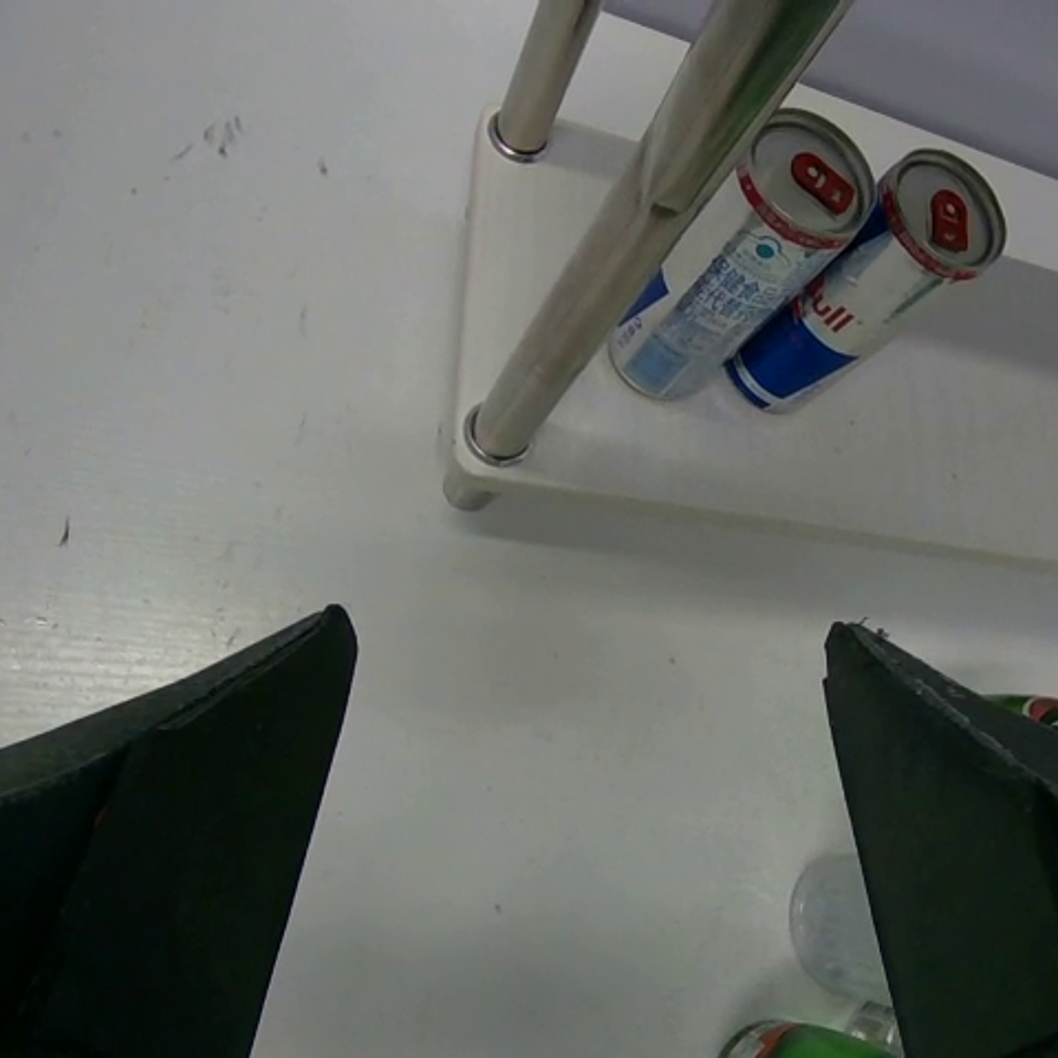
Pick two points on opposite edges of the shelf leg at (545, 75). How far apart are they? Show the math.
Physical size ≈ 2.4 cm
Opposite edges: (516, 64), (567, 84)
Size in pixels = sqrt((567 - 516)^2 + (84 - 64)^2) = 55 px
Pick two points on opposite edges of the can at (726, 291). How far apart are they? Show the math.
Physical size ≈ 13.5 cm
Opposite edges: (649, 396), (844, 134)
Size in pixels = sqrt((844 - 649)^2 + (396 - 134)^2) = 327 px
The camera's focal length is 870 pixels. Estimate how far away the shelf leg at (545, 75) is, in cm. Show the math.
Depth = focal length * physical size / size in pixels = 870 * 2.4 / 55 = 38.0 cm
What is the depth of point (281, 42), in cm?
45.5
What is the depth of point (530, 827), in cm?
38.9
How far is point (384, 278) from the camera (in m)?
0.44
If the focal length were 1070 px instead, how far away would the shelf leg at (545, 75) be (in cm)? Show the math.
Depth = focal length * physical size / size in pixels = 1070 * 2.4 / 55 = 46.7 cm
